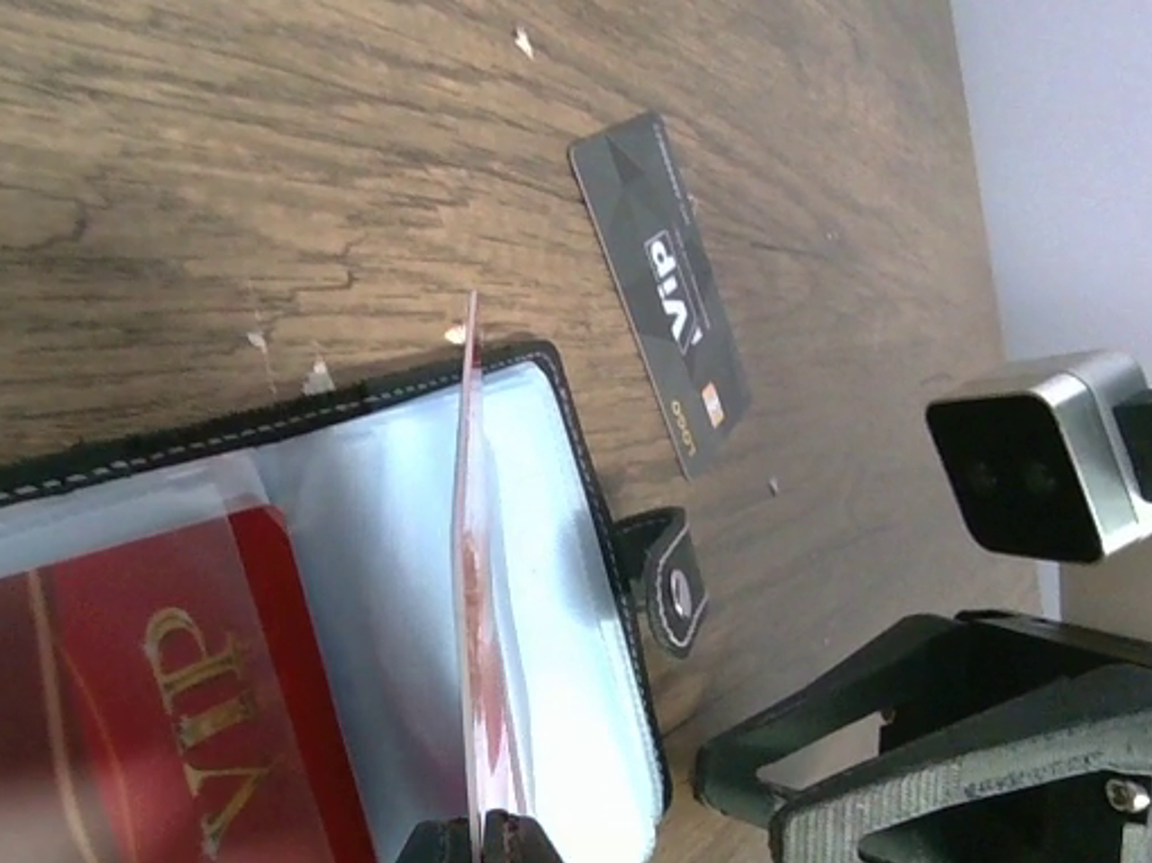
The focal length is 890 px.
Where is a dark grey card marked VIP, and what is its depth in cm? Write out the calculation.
Location: (626, 170)
Endpoints: (612, 130), (724, 438)
Span in the image = sqrt((724 - 612)^2 + (438 - 130)^2) = 328 px
Actual span ≈ 8.5 cm
Distance = focal length * actual span / span in the image = 890 * 8.5 / 328 = 23.1 cm
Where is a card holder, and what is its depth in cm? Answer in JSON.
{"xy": [355, 461], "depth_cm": 12.5}
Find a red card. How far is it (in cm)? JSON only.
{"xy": [98, 739], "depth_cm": 9.3}
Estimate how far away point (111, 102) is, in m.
0.12
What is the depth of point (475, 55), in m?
0.18
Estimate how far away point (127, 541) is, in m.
0.10
